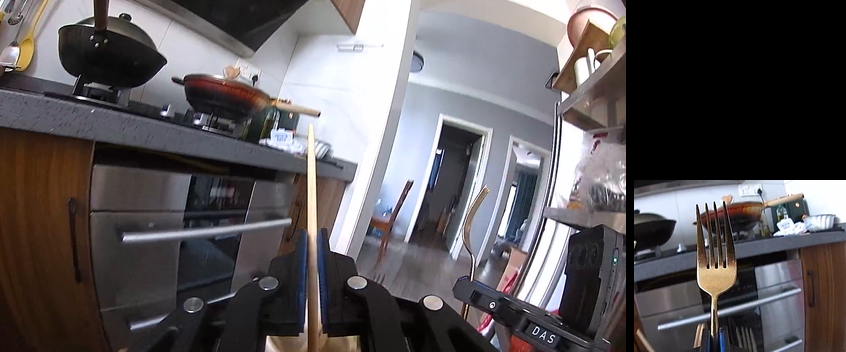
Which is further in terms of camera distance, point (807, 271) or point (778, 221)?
point (778, 221)

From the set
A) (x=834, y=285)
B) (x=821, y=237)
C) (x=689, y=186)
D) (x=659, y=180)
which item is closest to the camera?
(x=821, y=237)

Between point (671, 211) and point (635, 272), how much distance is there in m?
0.692

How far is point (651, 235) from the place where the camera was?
70.8 cm

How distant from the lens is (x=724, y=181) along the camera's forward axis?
43.77 inches

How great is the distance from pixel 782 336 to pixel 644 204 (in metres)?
1.032

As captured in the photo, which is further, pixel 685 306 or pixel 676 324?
pixel 685 306

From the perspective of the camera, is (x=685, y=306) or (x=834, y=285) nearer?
(x=685, y=306)

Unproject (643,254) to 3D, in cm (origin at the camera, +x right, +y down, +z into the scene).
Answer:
(-42.7, -6.2, 76.7)

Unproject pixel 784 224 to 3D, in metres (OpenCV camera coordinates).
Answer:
(0.214, -0.200, 0.869)

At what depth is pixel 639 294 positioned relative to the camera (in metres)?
0.498

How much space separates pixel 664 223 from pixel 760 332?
574mm

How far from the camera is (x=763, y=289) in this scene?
64.6cm

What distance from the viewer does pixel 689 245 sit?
43.35 inches

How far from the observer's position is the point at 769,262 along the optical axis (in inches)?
28.11

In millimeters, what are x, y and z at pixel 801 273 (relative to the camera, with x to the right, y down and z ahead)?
(239, 23, 703)

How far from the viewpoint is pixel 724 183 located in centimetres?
114.7

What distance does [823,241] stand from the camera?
27.88 inches

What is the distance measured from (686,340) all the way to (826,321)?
624 millimetres

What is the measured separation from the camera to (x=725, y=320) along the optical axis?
1.985 feet

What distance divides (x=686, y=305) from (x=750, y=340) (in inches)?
10.68

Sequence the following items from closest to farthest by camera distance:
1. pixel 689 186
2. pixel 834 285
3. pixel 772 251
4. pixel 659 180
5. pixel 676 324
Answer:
pixel 676 324 < pixel 772 251 < pixel 834 285 < pixel 659 180 < pixel 689 186

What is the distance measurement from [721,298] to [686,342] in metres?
0.187
